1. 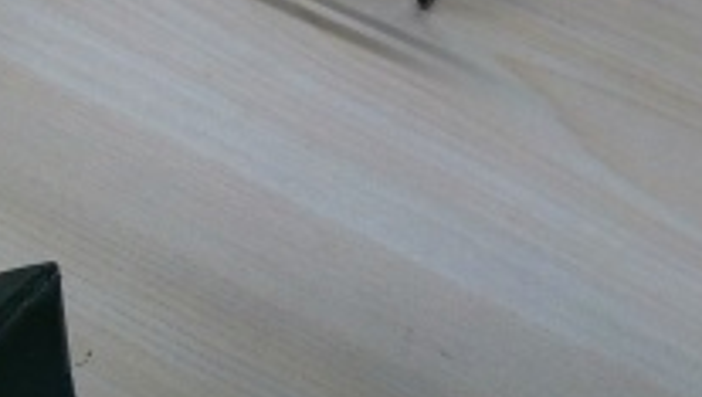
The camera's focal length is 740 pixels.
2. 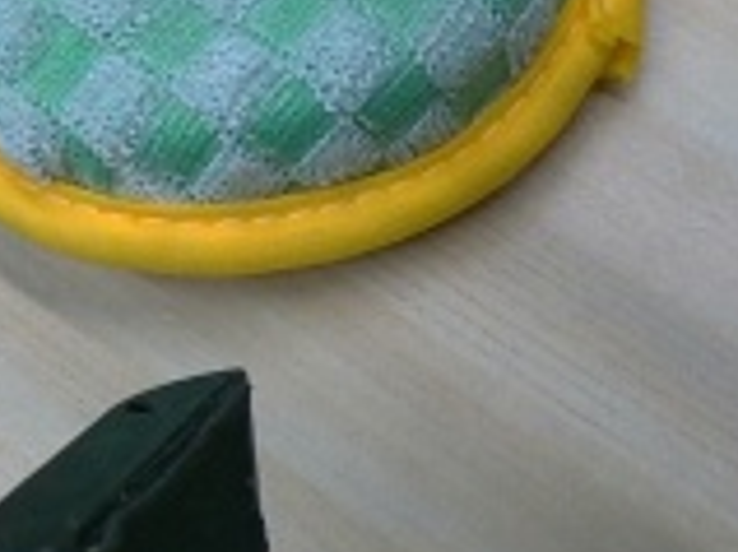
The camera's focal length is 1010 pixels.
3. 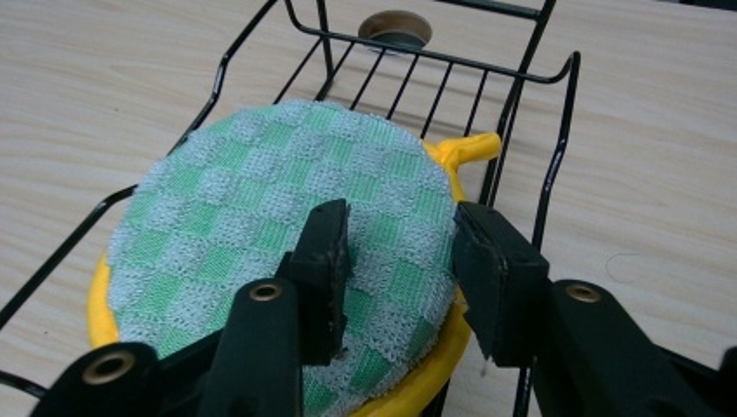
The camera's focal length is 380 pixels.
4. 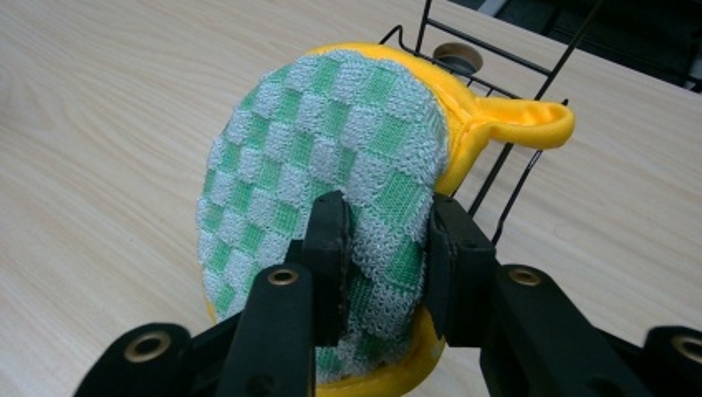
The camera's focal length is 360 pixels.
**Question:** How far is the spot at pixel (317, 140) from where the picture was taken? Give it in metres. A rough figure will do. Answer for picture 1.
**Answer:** about 0.20 metres

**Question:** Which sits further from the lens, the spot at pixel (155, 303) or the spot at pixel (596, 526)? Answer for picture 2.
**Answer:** the spot at pixel (155, 303)

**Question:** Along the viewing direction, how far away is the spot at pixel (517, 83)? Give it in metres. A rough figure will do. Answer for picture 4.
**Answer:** about 0.34 metres

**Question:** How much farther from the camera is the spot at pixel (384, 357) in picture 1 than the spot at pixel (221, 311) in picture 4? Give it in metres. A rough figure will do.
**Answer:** 0.06 metres

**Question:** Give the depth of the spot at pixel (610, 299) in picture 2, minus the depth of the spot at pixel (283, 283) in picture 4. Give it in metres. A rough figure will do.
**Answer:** 0.09 metres

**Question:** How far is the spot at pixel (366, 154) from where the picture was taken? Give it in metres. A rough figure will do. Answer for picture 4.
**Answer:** about 0.09 metres

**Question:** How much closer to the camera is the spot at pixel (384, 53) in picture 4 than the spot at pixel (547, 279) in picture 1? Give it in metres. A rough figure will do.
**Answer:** 0.07 metres

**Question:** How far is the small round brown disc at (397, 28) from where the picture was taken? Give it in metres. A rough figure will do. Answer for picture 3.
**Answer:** about 0.27 metres

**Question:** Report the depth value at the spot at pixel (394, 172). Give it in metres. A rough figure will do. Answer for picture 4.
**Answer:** about 0.09 metres

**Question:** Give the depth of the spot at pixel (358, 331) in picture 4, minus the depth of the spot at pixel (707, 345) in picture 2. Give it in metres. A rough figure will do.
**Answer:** -0.06 metres

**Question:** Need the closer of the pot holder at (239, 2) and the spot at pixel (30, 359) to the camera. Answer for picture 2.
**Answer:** the pot holder at (239, 2)

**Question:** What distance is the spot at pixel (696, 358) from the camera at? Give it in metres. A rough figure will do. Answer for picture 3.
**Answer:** about 0.15 metres

